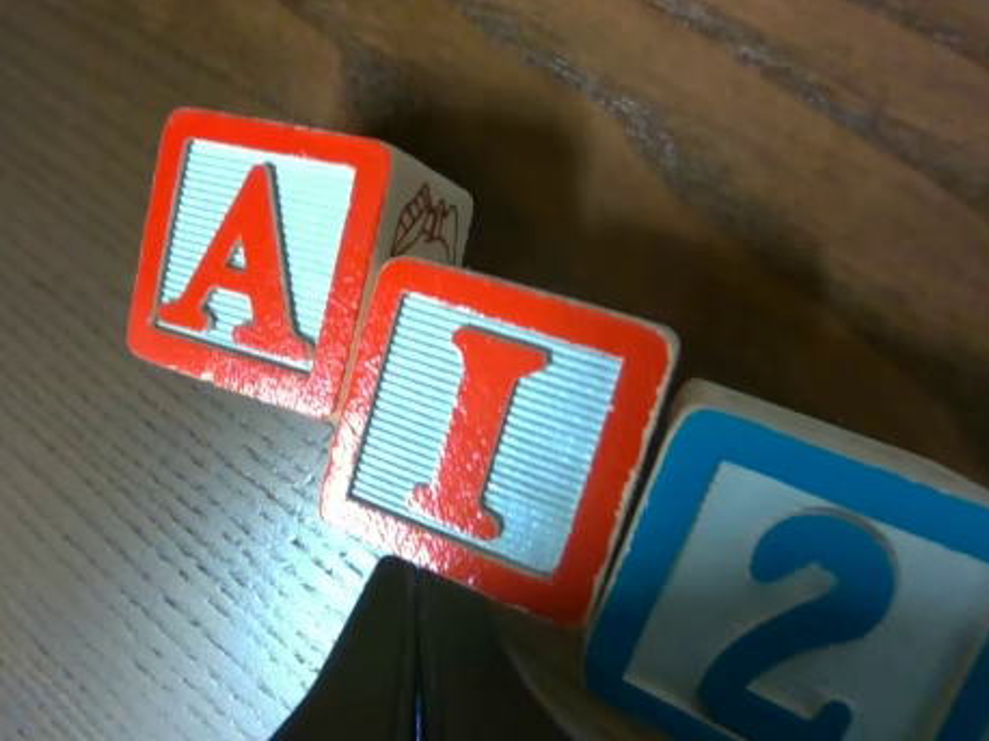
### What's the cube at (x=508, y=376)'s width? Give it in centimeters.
2.9 centimeters

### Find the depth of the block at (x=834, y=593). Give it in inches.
2.3 inches

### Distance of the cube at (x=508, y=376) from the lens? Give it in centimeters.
6.7 centimeters

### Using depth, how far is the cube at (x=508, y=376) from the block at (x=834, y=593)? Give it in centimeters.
3.2 centimeters

